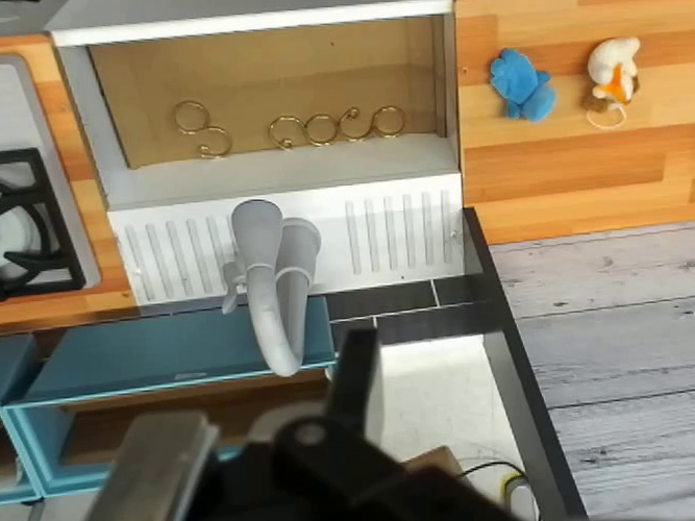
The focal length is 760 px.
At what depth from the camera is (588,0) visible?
0.640 meters

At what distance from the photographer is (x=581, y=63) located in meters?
0.670

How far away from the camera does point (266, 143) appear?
80.3 cm

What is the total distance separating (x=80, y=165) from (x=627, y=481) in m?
0.531

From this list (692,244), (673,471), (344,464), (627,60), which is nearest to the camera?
(344,464)

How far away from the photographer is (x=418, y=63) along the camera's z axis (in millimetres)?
759

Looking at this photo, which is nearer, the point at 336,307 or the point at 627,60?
the point at 627,60

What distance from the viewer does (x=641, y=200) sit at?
75.0 centimetres

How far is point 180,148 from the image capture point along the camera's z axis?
806 millimetres

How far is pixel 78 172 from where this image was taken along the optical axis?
2.366ft

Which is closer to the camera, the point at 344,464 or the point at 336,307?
the point at 344,464

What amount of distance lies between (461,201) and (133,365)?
0.334 m

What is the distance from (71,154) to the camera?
71.1cm

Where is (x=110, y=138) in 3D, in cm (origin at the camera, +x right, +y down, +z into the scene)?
(-22.3, -11.7, 77.8)

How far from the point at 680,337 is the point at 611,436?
5.58 inches

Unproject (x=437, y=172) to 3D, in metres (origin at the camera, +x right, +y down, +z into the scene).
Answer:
(0.087, -0.085, 0.734)

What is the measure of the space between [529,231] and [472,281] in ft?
0.275

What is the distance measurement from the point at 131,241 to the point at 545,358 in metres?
0.402

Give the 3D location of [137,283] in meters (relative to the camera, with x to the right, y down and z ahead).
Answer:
(-0.202, 0.023, 0.786)

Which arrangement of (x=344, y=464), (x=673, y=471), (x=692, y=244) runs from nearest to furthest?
(x=344, y=464), (x=673, y=471), (x=692, y=244)

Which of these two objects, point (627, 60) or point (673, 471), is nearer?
point (673, 471)

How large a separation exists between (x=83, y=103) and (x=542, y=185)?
0.427m

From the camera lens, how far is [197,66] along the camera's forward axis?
2.474 feet
